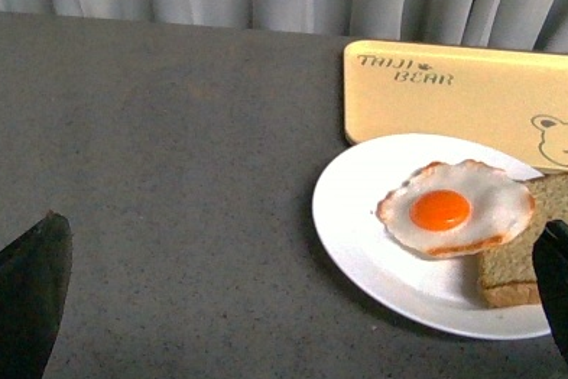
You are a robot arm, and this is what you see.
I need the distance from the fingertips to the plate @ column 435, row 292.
~0.324 meters.
